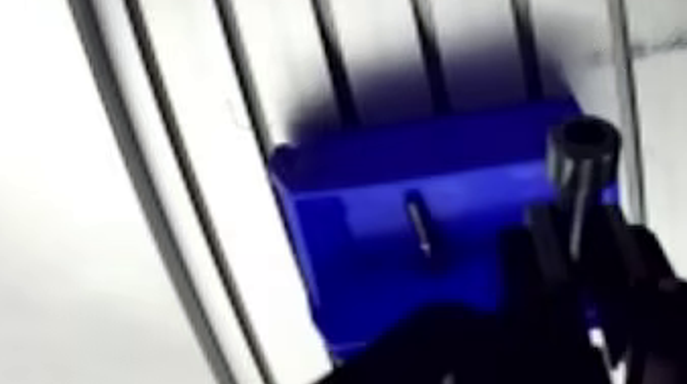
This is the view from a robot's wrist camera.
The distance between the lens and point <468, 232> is 17.5 in.
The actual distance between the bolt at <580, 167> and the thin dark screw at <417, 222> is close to 11.0 in.
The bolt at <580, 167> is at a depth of 6.0 in.
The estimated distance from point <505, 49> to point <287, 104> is 4.7 in.
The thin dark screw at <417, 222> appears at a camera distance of 17.0 in.
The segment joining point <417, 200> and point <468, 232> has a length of 1.4 in.
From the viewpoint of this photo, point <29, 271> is 18.6 in away.
